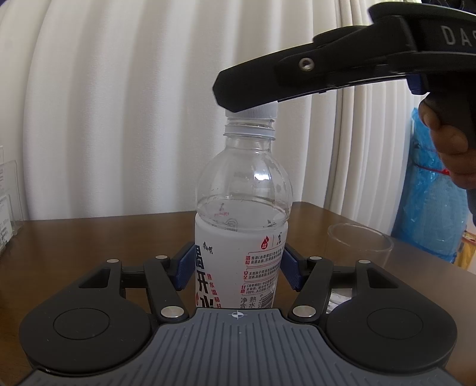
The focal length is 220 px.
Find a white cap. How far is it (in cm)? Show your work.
Pixel: (256, 113)
Edges: (227, 118), (277, 110)
Size in the image = sqrt((277 - 227)^2 + (118 - 110)^2) = 51 px
Physical size ≈ 2.7 cm
Depth = focal length * physical size / size in the image = 220 * 2.7 / 51 = 11.6 cm
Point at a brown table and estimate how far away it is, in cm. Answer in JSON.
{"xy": [89, 237], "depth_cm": 30.0}
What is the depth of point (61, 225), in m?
0.317
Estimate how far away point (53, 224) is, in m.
0.312
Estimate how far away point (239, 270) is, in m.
0.123
